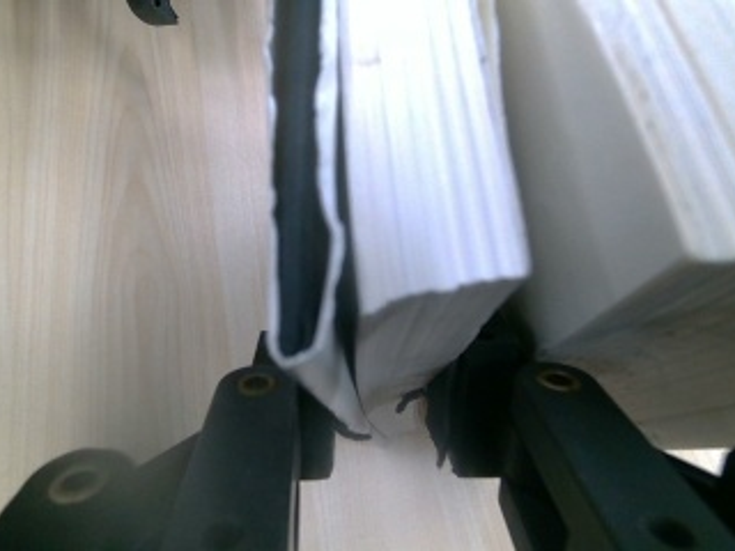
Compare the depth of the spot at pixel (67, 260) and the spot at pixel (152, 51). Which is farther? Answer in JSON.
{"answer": "spot at pixel (152, 51)"}
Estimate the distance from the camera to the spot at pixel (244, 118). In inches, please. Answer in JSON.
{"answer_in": 10.4}
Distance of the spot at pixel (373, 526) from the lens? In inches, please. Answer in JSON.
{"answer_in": 8.5}
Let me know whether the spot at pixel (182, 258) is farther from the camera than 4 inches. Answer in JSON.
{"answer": true}
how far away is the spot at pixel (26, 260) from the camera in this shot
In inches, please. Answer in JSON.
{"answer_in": 8.4}
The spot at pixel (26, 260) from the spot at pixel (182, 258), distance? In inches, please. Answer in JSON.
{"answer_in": 2.7}
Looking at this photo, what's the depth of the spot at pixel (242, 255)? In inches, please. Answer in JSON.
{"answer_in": 9.4}
